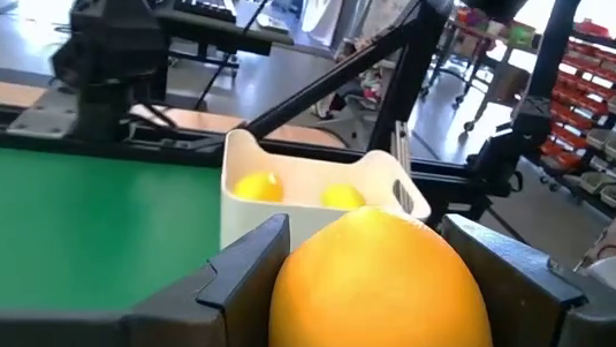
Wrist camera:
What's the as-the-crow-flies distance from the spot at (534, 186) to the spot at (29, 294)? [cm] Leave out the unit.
345.0

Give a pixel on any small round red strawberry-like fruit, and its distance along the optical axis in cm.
no small round red strawberry-like fruit in this image

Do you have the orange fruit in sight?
yes

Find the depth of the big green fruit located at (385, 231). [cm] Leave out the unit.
can't see any big green fruit

